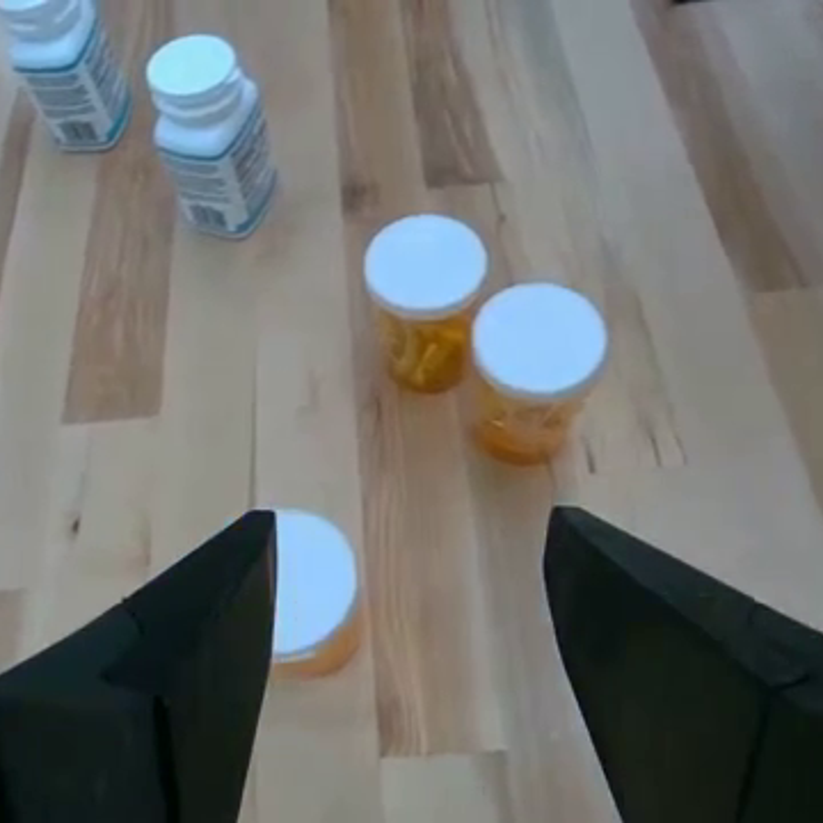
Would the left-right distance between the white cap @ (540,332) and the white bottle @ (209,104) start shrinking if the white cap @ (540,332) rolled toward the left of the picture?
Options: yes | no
yes
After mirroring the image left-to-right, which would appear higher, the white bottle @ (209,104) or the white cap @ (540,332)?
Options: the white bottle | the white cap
the white bottle
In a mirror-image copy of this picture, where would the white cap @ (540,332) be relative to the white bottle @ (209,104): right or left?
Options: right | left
left
